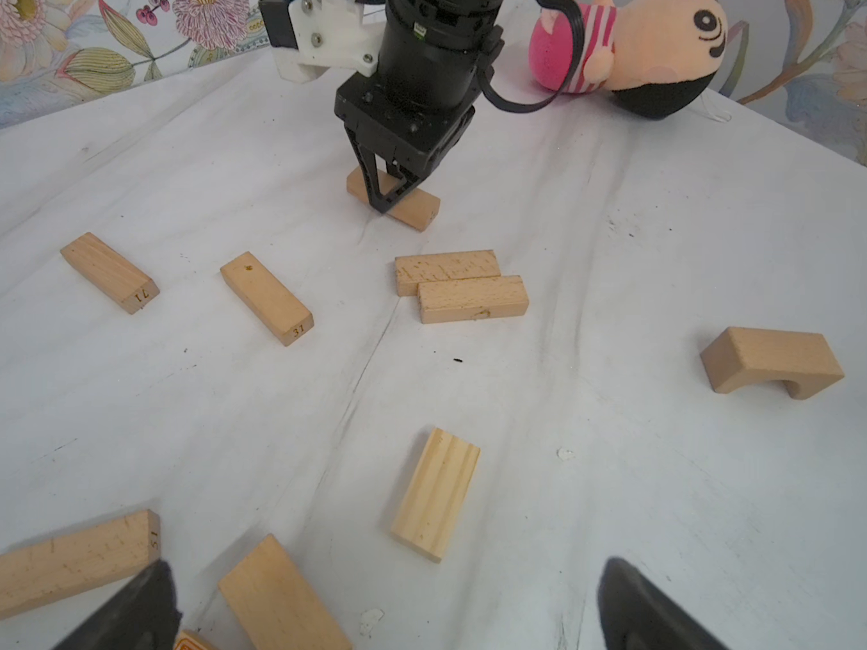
If a divider is placed between the gripped block at 419,210 and the plain block at 282,618, on which side of it in the image does the gripped block at 419,210 end up, left or right? Answer: right
Which way in the image should the ridged block at 435,492 be dragged so it ends up nearer the plain block at 282,618, left or right? Answer: left
Does the plain block at 282,618 fail to be nearer the camera than the gripped block at 419,210? Answer: no
Would the ridged block at 435,492 take up less of the picture if it were relocated to the gripped block at 419,210's position? Answer: yes
